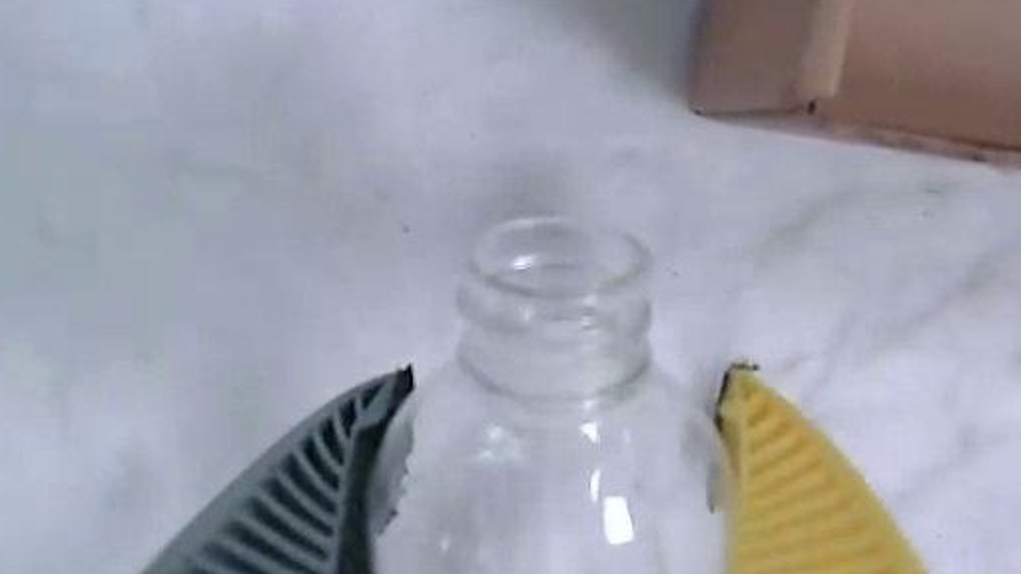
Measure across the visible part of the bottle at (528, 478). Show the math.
Physical size ≈ 4.3 cm
Opposite edges: (373, 478), (718, 478)
Apparent size = 718 − 373 = 345 px
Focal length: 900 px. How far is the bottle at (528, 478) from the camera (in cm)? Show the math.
Distance from the camera = focal length × physical size / apparent size = 900 × 4.3 / 345 = 11.2 cm
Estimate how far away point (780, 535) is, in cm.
9.8
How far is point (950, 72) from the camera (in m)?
0.153
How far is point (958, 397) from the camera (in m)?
0.161
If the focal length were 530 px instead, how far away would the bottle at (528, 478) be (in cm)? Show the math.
Distance from the camera = focal length × physical size / apparent size = 530 × 4.3 / 345 = 6.6 cm
